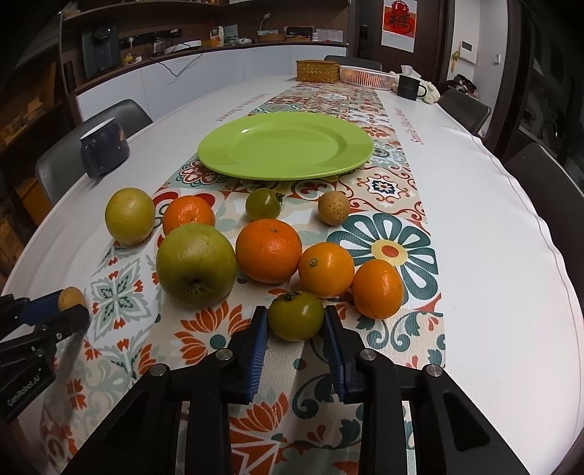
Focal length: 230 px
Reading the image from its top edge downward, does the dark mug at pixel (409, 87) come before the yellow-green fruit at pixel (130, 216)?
yes
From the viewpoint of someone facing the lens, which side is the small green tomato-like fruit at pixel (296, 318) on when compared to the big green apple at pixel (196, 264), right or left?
left
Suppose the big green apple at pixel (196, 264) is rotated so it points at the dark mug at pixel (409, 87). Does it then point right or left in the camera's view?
right
